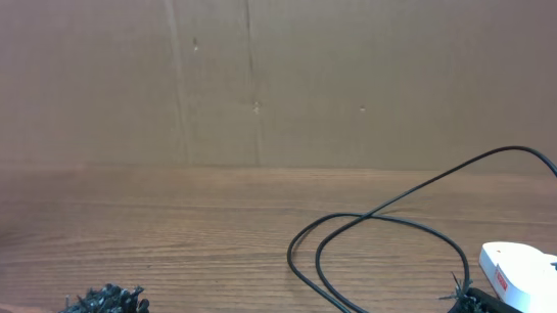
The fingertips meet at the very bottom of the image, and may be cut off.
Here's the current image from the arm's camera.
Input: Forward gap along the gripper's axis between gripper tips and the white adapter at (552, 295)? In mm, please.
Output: 134
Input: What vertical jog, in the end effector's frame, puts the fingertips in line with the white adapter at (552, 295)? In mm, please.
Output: down by 122
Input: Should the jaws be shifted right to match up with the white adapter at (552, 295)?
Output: yes
